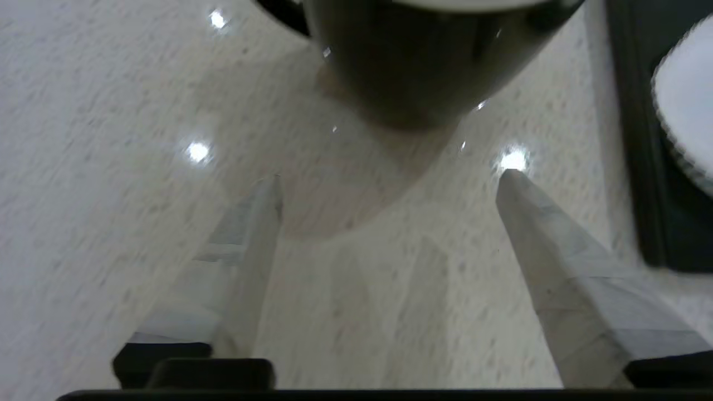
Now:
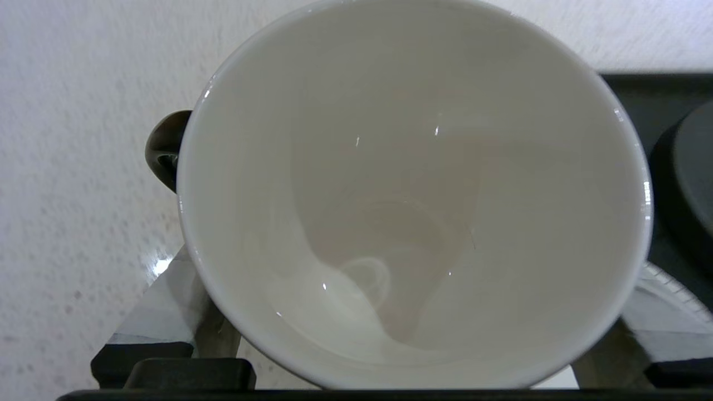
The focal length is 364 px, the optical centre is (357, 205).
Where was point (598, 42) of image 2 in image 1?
out of view
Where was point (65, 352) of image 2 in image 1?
[228, 103]
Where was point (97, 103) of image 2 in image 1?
out of view
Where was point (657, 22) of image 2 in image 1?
out of view
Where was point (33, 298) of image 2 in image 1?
[184, 56]
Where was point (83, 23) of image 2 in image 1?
out of view
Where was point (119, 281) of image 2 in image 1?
[264, 44]
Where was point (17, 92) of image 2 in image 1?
out of view
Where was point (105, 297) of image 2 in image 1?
[254, 57]
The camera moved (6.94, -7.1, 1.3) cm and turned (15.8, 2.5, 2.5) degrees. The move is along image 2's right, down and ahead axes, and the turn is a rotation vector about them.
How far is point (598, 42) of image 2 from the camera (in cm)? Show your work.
Same point in image 1: out of view, so can't triangulate
Depth by eye ≈ 29.8 cm
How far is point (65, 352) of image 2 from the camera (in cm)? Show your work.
Same point in image 1: (228, 103)
Lens distortion: small
With the camera's turn undone = (228, 103) rotated by (-15.8, -2.5, -2.5) degrees = (213, 211)
Disparity in x = 213 − 65 = 148 px
Pixels from centre = 213 − 357 = -144 px
Depth = (focal length × move right − pixels from centre × move ahead) / disparity = (364 × 6.94 − (-144) × 1.3) / 148 = (2526.16 − (-187.2)) / 148 = 2713.36 / 148 = 18.3 cm
